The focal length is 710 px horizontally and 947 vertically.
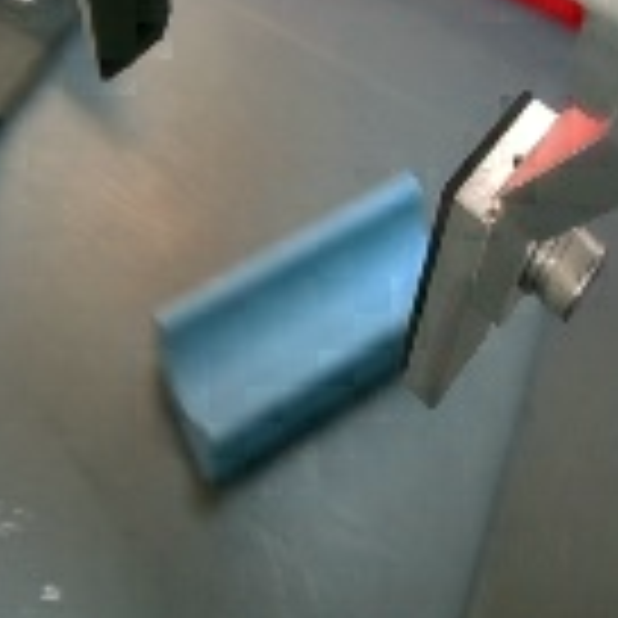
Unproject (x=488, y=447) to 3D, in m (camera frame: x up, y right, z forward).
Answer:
(-0.034, 0.058, 0.238)

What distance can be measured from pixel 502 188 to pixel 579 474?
0.396 ft

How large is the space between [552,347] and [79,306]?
16.0 centimetres

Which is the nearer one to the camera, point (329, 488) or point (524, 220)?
point (524, 220)

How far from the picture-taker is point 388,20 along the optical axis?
12.71 inches

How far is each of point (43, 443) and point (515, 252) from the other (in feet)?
0.515

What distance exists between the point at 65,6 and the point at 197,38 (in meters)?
0.056

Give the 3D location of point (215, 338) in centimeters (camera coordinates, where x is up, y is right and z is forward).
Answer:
(-0.7, -2.9, 22.0)

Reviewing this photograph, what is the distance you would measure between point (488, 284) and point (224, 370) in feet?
0.384

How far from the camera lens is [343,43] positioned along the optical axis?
0.312 m

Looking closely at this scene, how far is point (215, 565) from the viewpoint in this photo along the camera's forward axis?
207 millimetres

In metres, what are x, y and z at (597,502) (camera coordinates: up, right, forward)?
(-0.040, 0.078, 0.202)

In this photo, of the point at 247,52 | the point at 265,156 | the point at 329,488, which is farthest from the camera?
the point at 247,52

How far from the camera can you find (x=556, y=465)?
0.218 meters

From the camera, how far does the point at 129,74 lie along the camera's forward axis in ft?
0.935

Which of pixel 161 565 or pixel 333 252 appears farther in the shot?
pixel 333 252

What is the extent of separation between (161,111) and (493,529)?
6.64 inches

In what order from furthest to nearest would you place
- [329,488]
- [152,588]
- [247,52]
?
[247,52] > [329,488] > [152,588]

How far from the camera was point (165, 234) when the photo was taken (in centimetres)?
25.4

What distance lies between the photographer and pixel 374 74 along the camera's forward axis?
0.306 m

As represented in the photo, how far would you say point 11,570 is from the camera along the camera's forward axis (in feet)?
0.642

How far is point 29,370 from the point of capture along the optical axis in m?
0.223
